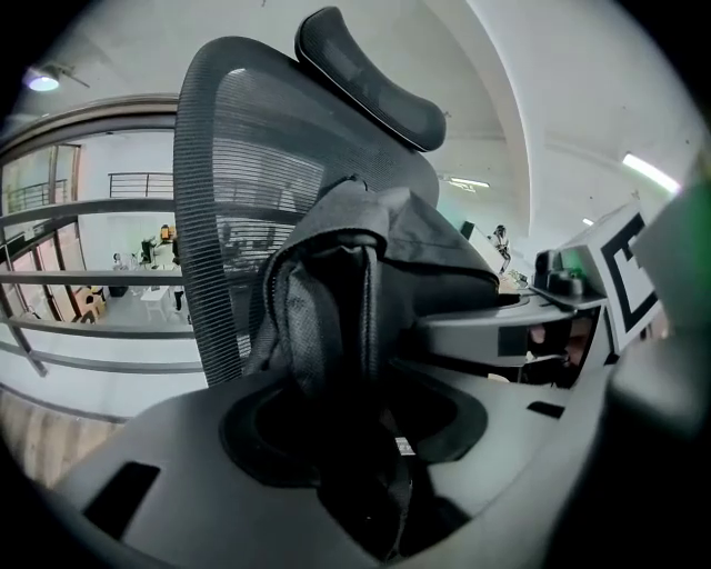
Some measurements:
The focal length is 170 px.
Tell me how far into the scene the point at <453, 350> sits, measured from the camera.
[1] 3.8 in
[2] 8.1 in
[1] 3.8 in
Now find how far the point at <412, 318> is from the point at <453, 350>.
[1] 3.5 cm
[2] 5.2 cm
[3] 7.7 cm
[2] 5.2 cm
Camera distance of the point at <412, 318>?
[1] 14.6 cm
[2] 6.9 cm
[1] 14.6 cm
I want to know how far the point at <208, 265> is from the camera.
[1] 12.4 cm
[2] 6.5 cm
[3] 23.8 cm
[1] 12.4 cm
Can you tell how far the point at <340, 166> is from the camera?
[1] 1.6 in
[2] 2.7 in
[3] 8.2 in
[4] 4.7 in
[3] 8.2 in
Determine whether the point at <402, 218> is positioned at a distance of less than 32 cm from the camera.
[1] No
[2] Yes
[2] Yes
